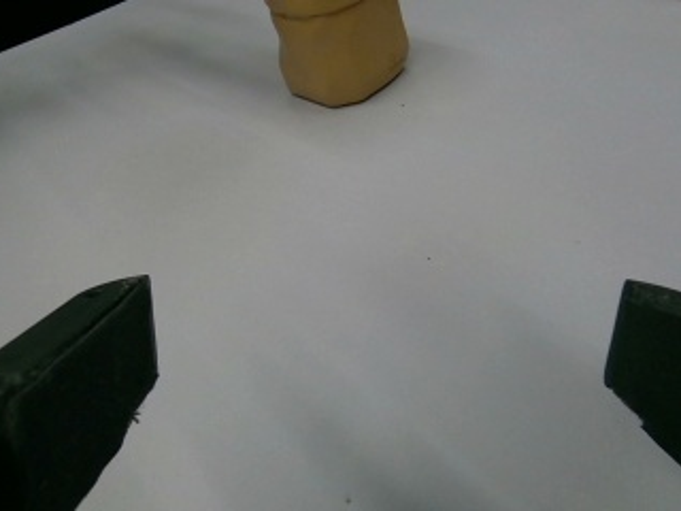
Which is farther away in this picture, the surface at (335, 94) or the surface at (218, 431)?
the surface at (335, 94)

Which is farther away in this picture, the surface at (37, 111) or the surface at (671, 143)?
the surface at (37, 111)

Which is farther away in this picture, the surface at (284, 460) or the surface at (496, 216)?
the surface at (496, 216)

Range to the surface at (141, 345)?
~0.08 meters

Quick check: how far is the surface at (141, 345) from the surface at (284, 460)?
~0.09 meters

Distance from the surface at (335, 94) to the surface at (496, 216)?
~0.13 meters

